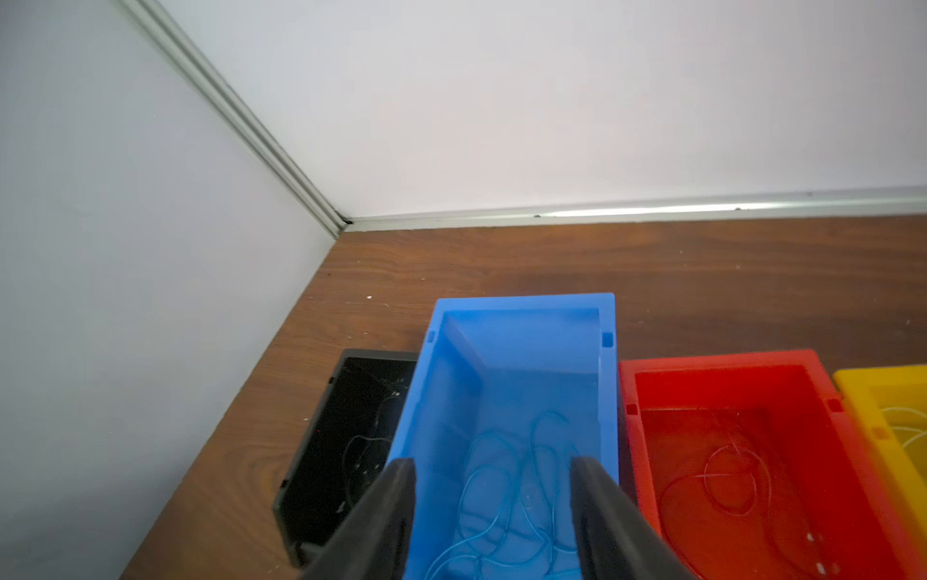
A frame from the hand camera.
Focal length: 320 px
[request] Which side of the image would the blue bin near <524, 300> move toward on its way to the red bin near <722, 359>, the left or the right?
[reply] Right.
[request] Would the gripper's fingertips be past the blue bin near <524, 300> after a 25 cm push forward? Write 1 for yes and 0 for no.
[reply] 1
